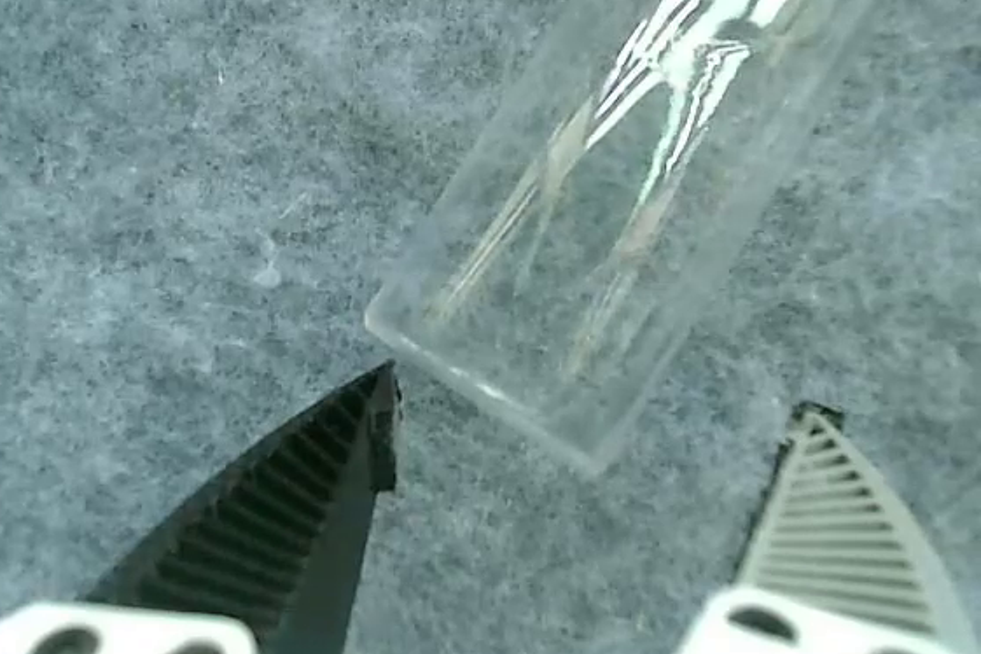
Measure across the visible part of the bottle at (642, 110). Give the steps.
Actual size ≈ 4.8 cm
Edge pixels: (541, 49), (772, 190)
Size in pixels = sqrt((772 - 541)^2 + (190 - 49)^2) = 271 px
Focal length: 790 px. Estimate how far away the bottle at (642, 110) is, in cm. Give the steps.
Depth = focal length * actual size / size in pixels = 790 * 4.8 / 271 = 14.0 cm
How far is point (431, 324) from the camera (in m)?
0.139
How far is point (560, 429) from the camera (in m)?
0.135
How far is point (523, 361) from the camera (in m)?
0.137
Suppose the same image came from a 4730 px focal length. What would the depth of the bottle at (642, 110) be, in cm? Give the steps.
Depth = focal length * actual size / size in pixels = 4730 * 4.8 / 271 = 83.8 cm
